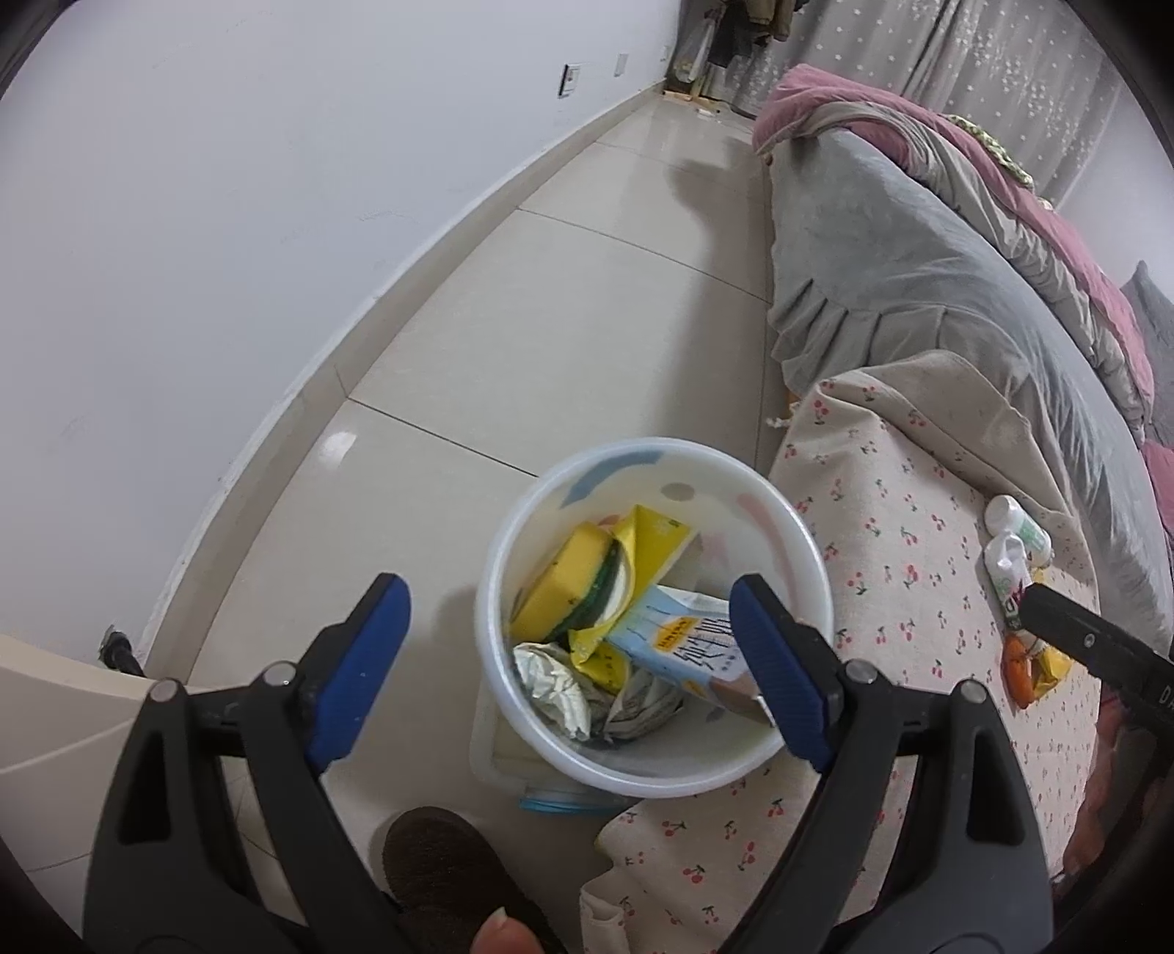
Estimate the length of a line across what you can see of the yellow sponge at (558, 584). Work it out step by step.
True size ~ 3.0 cm
Opposite edges: (542, 571), (582, 602)
Apparent size = sqrt((582 - 542)**2 + (602 - 571)**2) = 51 px
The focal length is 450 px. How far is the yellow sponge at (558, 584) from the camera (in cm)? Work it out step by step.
Distance from the camera = focal length * true size / apparent size = 450 * 3.0 / 51 = 26.5 cm
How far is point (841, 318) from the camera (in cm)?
43.3
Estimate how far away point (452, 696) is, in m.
0.42
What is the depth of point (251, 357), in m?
0.37
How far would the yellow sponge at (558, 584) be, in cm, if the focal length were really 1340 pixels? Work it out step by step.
Distance from the camera = focal length * true size / apparent size = 1340 * 3.0 / 51 = 78.8 cm
